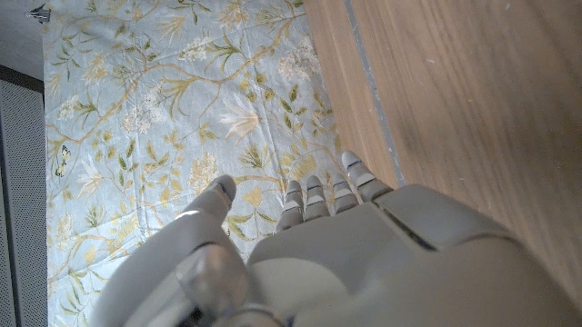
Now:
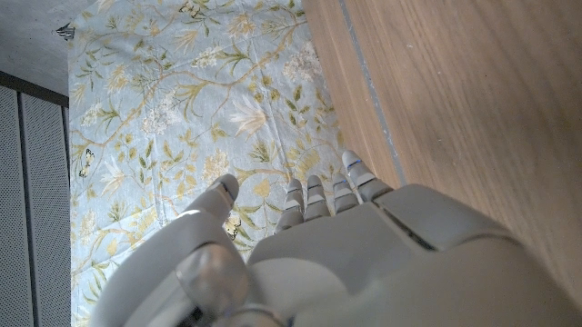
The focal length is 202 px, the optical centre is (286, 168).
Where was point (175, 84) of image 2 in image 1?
[160, 78]
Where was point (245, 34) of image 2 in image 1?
[237, 25]
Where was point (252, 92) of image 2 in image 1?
[244, 90]
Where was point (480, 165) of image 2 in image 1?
[519, 225]
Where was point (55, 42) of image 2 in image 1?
[30, 24]
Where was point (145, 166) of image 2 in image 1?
[126, 168]
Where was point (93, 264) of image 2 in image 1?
[70, 272]
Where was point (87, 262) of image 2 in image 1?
[64, 269]
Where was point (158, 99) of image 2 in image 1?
[141, 94]
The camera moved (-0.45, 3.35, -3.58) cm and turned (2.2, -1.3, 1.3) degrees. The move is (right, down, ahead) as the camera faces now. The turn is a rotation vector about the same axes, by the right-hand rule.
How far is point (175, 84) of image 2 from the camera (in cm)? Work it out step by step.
Match in image 1: (160, 78)
Lens distortion: small, but non-square pixels can throw off triangulation
Estimated depth ~ 60.6 cm
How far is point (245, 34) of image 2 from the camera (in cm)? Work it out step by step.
Match in image 1: (237, 25)
Lens distortion: small, but non-square pixels can throw off triangulation
Estimated depth ~ 62.1 cm
